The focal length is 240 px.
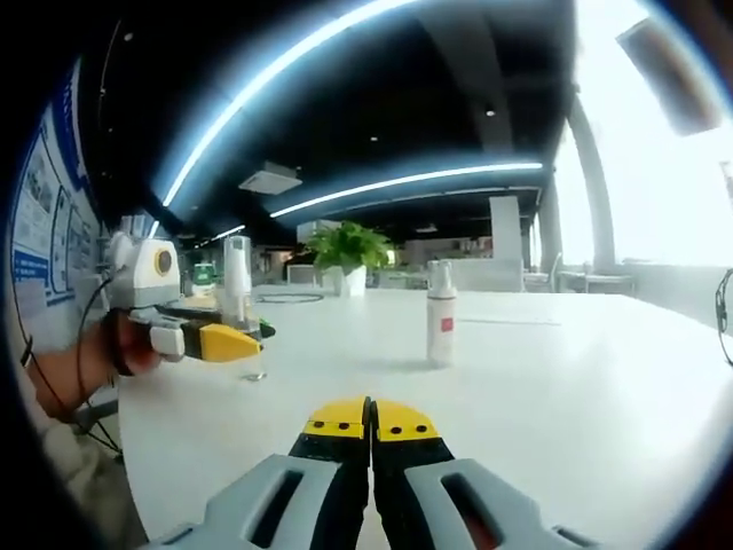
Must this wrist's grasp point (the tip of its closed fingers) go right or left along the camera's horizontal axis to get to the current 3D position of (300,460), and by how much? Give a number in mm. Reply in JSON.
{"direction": "left", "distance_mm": 32}

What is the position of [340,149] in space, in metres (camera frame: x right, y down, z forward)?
(-0.478, -1.822, 2.930)

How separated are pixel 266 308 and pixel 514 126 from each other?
3.24m

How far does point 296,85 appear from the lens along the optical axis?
1.68 meters

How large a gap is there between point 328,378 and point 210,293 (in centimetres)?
72.2

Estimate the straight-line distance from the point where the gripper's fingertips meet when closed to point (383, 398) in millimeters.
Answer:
90

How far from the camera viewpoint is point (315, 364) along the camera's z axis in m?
0.28

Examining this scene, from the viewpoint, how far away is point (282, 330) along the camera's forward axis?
45.1 centimetres

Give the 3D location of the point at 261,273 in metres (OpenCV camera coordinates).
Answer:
(-2.263, -0.203, 4.453)

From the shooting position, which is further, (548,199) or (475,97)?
(548,199)

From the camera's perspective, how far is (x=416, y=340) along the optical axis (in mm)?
386

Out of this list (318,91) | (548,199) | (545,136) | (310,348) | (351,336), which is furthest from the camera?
(548,199)

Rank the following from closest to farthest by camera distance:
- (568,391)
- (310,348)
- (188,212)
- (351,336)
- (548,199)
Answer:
(568,391) → (310,348) → (351,336) → (548,199) → (188,212)

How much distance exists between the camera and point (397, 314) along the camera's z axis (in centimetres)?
61.5

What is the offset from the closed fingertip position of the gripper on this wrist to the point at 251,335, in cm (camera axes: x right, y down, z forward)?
(-11.1, -1.4, 4.6)

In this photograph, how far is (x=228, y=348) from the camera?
15.2 centimetres

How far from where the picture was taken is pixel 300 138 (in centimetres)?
258.9

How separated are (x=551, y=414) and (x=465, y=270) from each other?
1.09 m

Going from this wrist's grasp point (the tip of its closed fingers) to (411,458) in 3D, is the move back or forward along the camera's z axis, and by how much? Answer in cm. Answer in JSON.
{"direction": "back", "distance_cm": 7.0}

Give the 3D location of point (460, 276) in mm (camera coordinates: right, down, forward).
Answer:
(427, -34, 1171)

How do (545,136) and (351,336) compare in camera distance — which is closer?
(351,336)

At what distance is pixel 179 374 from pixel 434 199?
15.661 feet

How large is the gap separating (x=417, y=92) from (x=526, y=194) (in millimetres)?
3325

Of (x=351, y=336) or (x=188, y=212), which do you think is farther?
(x=188, y=212)

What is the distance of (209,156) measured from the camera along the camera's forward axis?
2512 millimetres

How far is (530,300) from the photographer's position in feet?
2.32

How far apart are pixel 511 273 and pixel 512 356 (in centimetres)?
89.0
